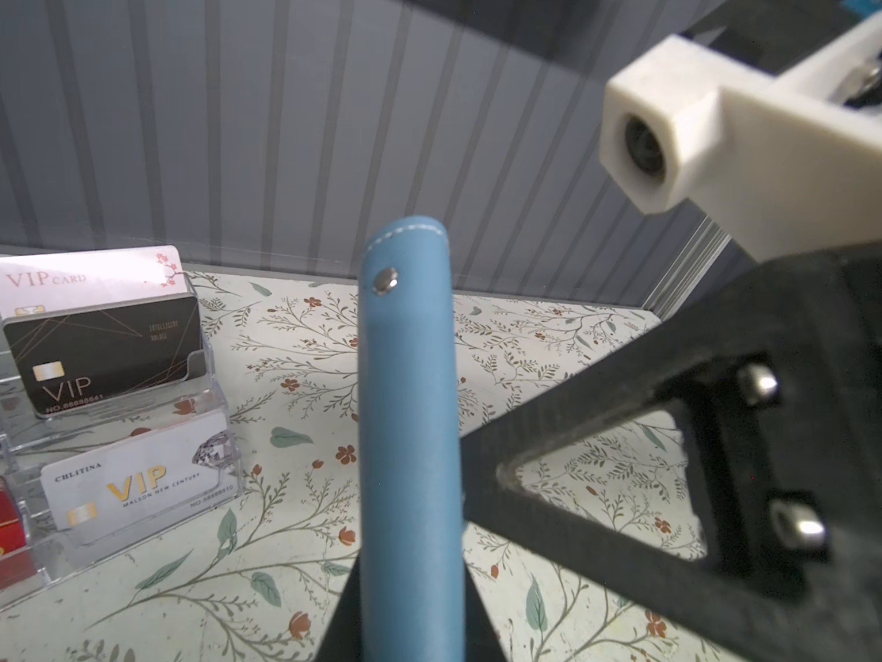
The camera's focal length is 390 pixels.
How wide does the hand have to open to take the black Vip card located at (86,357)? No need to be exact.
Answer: about 5 centimeters
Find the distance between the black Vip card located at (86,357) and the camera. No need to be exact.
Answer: about 21 centimeters
